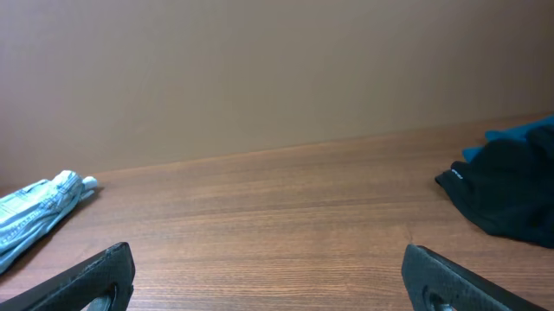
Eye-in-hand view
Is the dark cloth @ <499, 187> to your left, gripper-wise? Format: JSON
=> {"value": false}
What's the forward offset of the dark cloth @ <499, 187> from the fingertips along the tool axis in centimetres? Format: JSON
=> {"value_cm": 22.3}
